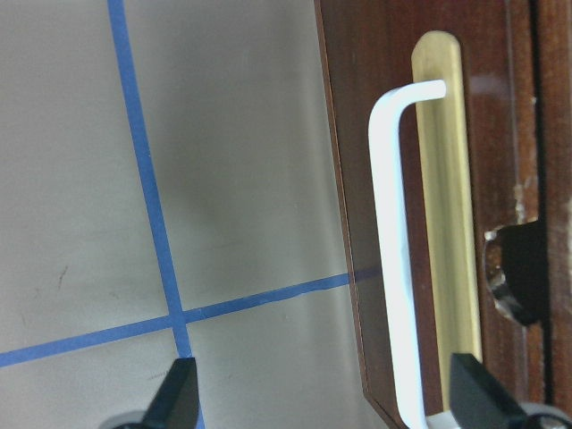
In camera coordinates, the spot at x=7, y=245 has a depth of 27.8 centimetres.
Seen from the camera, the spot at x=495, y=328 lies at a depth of 17.2 centimetres.
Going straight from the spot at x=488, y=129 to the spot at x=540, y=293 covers 6.4 centimetres.
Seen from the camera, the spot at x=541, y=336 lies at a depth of 15.6 centimetres.
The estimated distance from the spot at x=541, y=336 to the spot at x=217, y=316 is 22.9 centimetres.
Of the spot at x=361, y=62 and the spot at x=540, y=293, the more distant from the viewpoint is the spot at x=361, y=62.
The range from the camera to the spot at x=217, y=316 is 32.5 centimetres.
